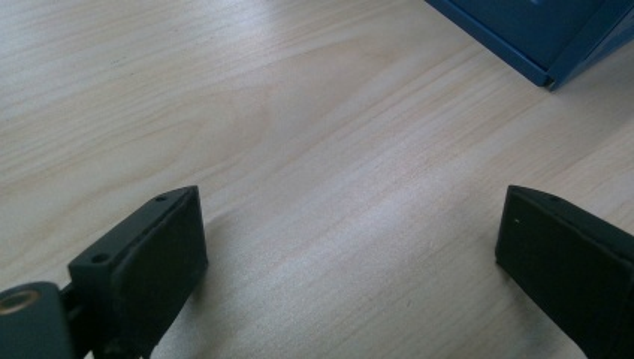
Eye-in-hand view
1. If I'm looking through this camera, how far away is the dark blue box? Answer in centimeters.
12.0cm
